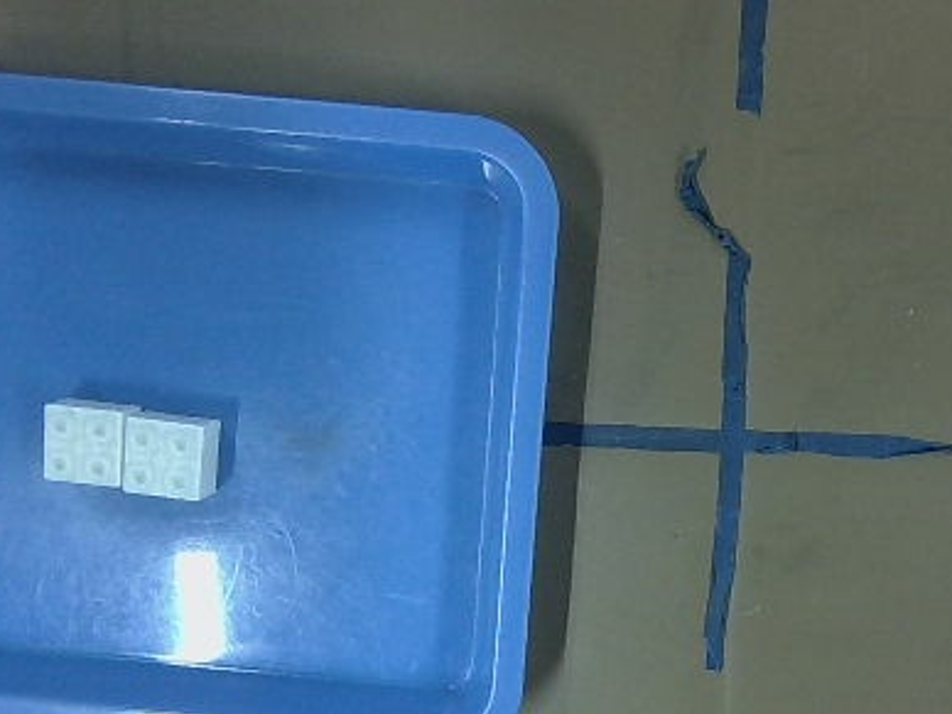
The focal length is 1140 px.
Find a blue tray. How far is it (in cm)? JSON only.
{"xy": [317, 276], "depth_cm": 47.5}
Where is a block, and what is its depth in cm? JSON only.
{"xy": [170, 450], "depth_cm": 46.9}
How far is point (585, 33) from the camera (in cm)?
45.9
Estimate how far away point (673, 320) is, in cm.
47.7
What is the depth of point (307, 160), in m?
0.460
